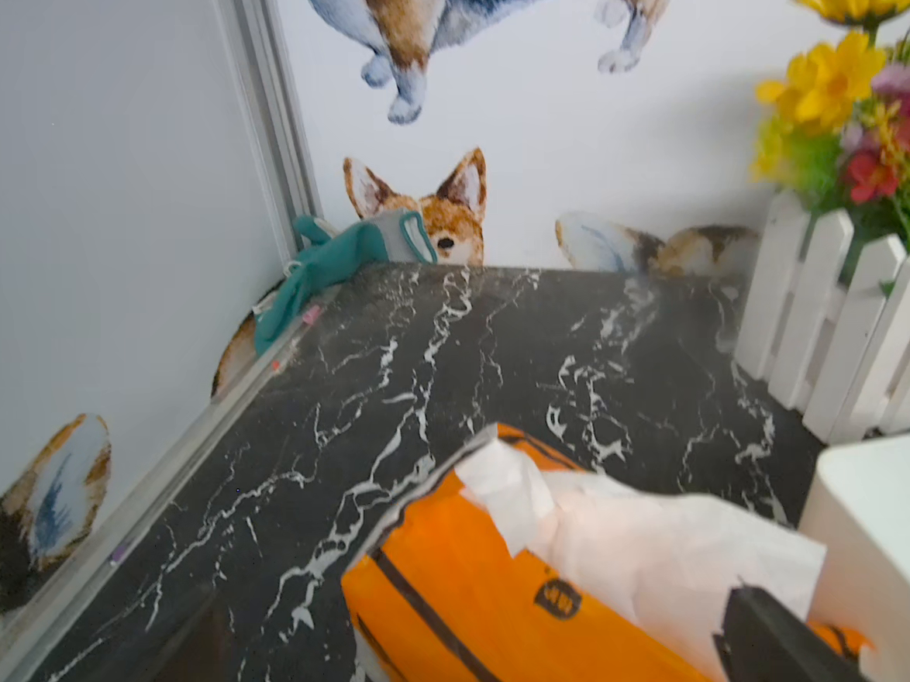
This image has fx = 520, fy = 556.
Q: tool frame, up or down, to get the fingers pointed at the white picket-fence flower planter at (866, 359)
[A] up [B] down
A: [B] down
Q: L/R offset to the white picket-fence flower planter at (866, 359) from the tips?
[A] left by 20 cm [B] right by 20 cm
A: [B] right by 20 cm
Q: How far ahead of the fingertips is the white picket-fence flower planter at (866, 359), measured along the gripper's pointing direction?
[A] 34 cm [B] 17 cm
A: [B] 17 cm
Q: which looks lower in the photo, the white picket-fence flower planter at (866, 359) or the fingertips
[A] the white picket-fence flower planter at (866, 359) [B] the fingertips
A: [B] the fingertips
